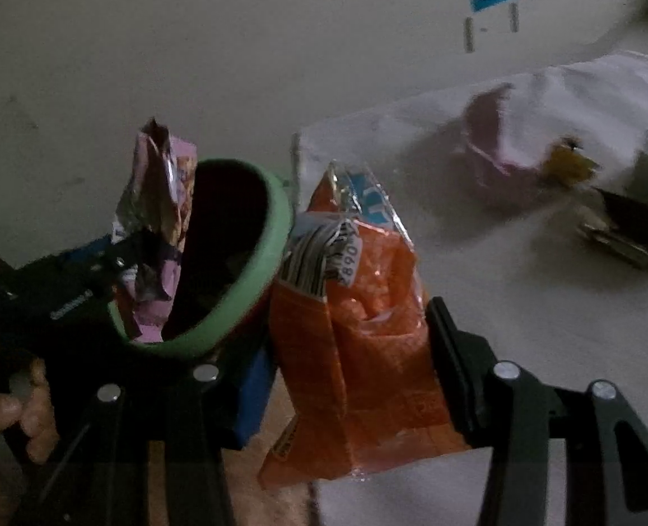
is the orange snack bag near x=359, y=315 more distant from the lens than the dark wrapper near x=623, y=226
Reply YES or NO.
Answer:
NO
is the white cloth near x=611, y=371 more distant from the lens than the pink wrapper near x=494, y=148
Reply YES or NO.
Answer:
NO
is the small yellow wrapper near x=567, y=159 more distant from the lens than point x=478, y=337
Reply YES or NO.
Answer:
YES
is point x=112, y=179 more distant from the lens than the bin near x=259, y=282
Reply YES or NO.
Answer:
YES
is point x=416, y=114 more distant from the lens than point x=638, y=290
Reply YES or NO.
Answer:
YES
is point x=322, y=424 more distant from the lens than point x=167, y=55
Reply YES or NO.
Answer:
NO
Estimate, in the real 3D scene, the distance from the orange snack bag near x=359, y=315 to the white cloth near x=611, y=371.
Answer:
Close to 21.3 cm.
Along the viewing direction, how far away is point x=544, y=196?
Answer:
Somewhere near 24.9 cm.
